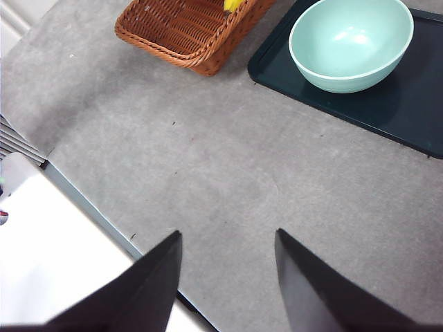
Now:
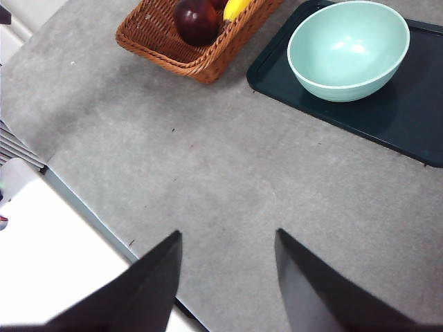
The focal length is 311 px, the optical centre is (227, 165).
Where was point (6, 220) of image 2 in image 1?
[6, 214]
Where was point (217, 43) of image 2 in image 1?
[217, 34]
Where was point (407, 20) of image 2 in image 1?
[411, 9]
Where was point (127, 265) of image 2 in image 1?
[128, 261]
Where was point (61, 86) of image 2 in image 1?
[61, 80]
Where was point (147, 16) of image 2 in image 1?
[147, 8]
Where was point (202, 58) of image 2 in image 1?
[202, 50]
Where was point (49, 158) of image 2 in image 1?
[49, 152]
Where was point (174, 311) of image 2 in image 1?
[175, 304]
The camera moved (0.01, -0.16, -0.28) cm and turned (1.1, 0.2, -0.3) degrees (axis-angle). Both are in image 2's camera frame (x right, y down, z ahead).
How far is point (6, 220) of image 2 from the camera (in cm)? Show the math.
In image 1: (6, 214)
Lens distortion: small
With the camera's turn undone = (6, 214) rotated by (-1.1, -0.2, 0.3) degrees = (3, 219)
Disparity in x = 3 - 6 = -3 px, too small to triangulate
Estimated depth ≈ 46.0 cm
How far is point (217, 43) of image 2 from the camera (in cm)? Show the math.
In image 1: (217, 34)
Lens distortion: small
With the camera's turn undone = (217, 34) rotated by (-1.1, -0.2, 0.3) degrees = (217, 41)
Disparity in y = 41 - 43 = -2 px, too small to triangulate
Estimated depth ≈ 39.0 cm
